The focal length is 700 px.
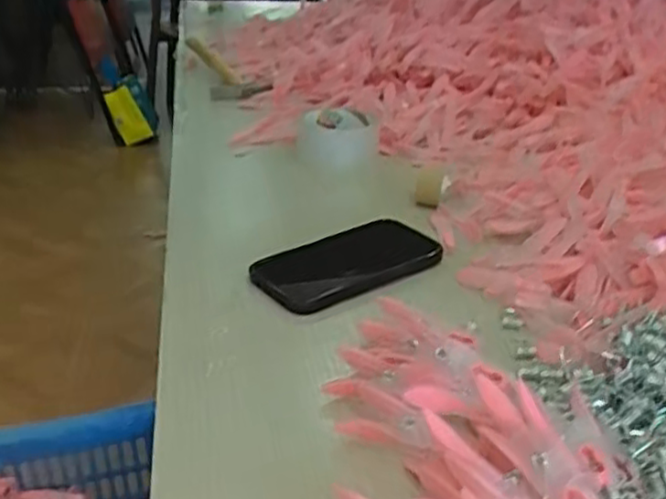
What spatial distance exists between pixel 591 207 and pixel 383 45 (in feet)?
1.87

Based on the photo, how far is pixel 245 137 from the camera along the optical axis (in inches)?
33.65

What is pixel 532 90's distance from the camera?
2.990 feet

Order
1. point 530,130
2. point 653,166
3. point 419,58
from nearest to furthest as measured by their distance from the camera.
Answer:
point 653,166 → point 530,130 → point 419,58

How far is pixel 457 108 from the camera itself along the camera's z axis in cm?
92.0

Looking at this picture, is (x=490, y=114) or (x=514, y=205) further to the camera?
(x=490, y=114)

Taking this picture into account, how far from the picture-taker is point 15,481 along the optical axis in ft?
2.81

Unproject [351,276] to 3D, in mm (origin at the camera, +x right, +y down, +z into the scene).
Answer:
(14, 21, 539)

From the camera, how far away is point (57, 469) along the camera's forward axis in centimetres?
88.1

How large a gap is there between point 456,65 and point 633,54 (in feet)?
0.77

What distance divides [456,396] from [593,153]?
1.245ft

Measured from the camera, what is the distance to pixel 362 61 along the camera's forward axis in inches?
41.63

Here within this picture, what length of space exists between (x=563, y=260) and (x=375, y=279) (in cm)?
15.0

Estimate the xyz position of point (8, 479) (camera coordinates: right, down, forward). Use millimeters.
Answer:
(-397, 282, 854)

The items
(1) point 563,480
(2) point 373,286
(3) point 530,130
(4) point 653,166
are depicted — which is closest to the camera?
(1) point 563,480

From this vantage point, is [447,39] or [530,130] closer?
[530,130]

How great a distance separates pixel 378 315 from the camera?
48.1 centimetres

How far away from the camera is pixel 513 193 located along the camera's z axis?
0.67m

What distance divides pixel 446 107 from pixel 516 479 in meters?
0.65

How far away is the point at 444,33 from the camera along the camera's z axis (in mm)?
1054

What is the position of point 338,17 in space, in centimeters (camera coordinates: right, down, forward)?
(1.1, -43.1, 129.6)

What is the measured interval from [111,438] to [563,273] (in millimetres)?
622
